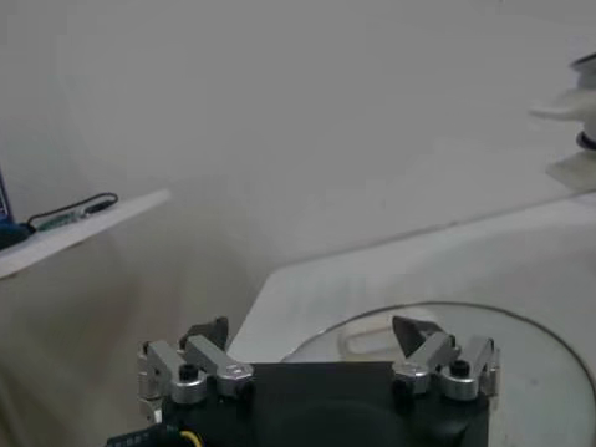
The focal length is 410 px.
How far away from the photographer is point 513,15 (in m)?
0.610

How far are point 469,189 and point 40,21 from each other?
815mm

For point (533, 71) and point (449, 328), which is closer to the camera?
point (449, 328)

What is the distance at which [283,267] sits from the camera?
78.8cm

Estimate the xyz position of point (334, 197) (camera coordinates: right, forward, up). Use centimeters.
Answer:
(6.4, 73.3, 4.6)

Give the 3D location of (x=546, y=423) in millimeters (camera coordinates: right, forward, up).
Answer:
(174, 284, -140)

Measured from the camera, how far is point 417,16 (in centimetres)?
63.0

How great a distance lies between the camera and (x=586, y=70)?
0.339 meters

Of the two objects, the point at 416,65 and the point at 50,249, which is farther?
the point at 416,65

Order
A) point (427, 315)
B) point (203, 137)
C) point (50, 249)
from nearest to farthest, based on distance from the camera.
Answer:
point (50, 249), point (427, 315), point (203, 137)

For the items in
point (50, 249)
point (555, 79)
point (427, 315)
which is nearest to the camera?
point (50, 249)

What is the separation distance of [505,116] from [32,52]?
0.838 meters

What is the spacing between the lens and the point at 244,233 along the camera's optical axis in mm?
781

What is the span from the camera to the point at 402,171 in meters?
0.702

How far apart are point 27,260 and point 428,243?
55.2 centimetres

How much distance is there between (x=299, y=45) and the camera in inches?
26.32

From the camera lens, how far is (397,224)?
0.730m

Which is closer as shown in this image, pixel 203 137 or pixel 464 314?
pixel 464 314

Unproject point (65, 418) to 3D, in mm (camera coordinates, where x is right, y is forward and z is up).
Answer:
(-586, 1001, -491)

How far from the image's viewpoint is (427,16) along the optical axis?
0.628m

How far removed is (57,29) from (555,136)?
2.849 feet

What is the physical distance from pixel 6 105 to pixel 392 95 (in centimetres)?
73.2

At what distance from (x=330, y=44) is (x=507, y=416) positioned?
1.872 ft
